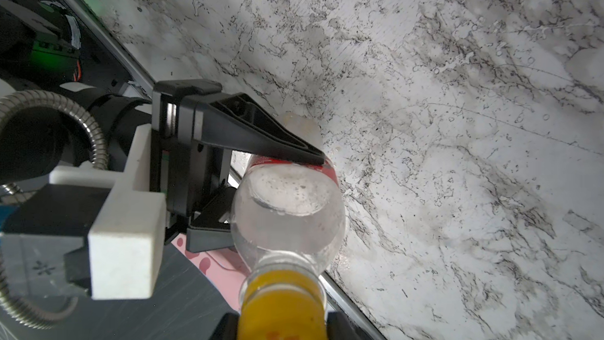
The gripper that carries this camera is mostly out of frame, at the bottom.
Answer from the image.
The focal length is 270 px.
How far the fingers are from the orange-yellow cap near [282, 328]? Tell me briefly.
About 2.0 centimetres from the orange-yellow cap near [282, 328].
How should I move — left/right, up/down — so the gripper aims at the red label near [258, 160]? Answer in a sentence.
1.9 centimetres left and 2.4 centimetres up should do it.
